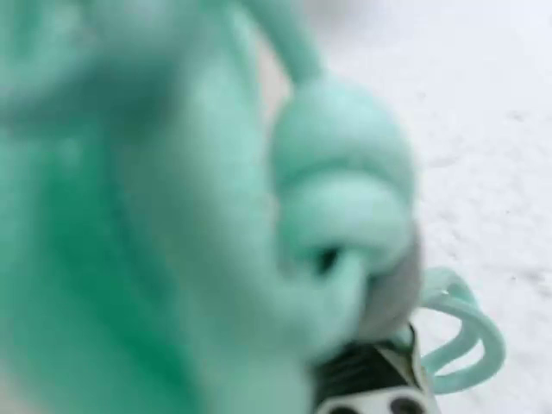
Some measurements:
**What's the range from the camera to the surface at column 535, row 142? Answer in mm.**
The surface at column 535, row 142 sits about 279 millimeters away.

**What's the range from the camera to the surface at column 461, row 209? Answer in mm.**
The surface at column 461, row 209 sits about 259 millimeters away.

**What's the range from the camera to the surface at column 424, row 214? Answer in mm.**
The surface at column 424, row 214 sits about 260 millimeters away.

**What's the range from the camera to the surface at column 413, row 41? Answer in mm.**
The surface at column 413, row 41 sits about 349 millimeters away.

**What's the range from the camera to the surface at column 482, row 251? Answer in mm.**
The surface at column 482, row 251 sits about 242 millimeters away.

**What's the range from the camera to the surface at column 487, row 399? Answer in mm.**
The surface at column 487, row 399 sits about 201 millimeters away.

